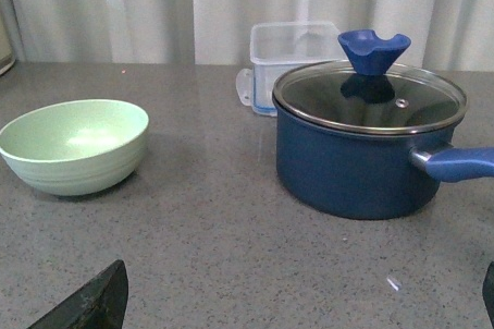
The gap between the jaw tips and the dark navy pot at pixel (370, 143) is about 24.9 centimetres.
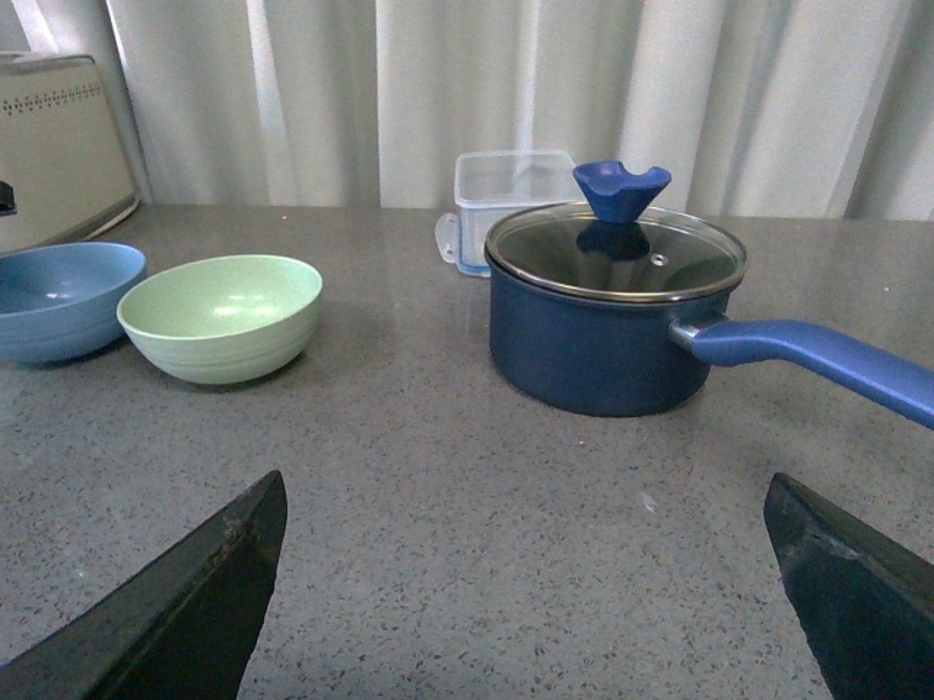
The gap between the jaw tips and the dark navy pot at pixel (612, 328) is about 25.2 centimetres.
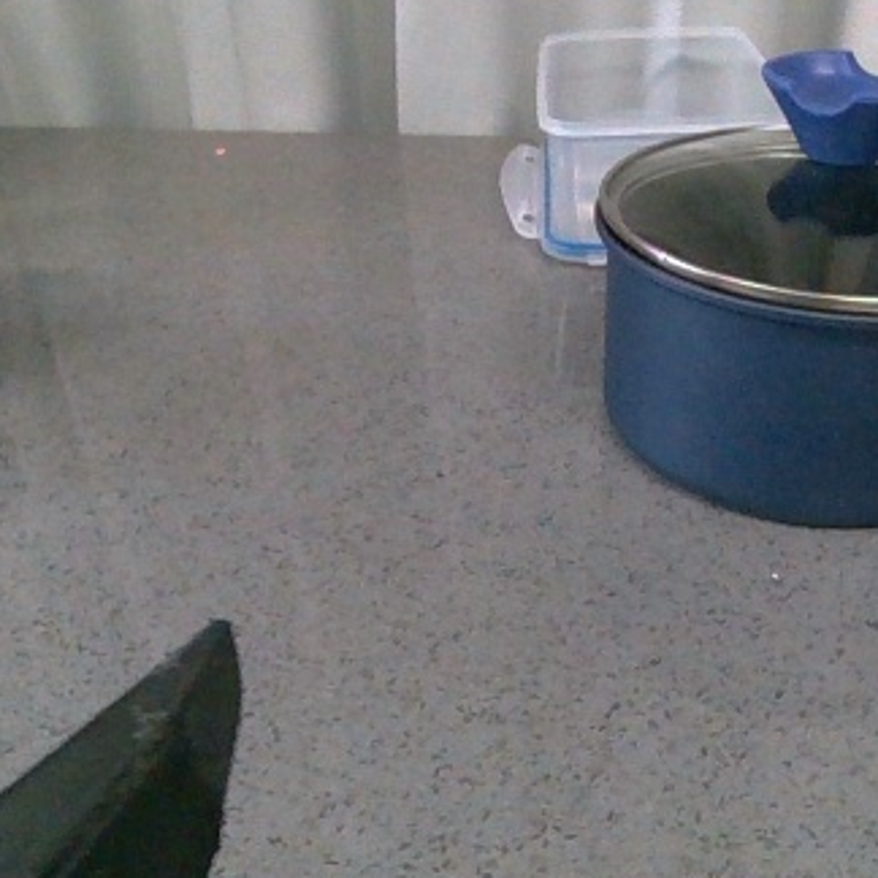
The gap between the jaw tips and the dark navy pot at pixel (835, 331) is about 24.8 centimetres.
